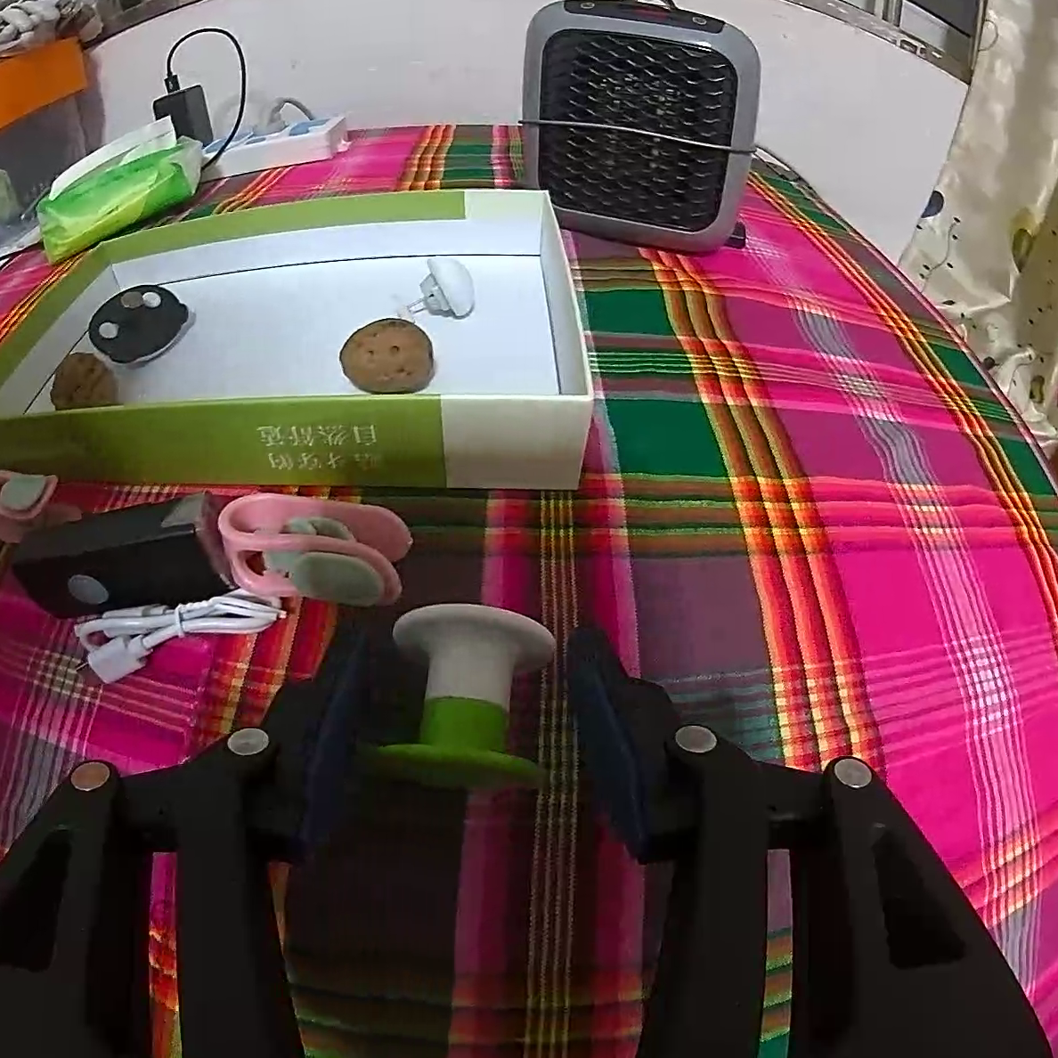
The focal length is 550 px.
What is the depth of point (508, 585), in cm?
13.9
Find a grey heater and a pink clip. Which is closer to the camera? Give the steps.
Grey heater: at (638, 99), depth ≈ 19.5 cm
Pink clip: at (253, 521), depth ≈ 13.3 cm
Compare the depths: 13.3 < 19.5
Closer to the camera: pink clip
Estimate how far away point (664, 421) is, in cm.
17.4
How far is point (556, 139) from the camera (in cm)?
22.5
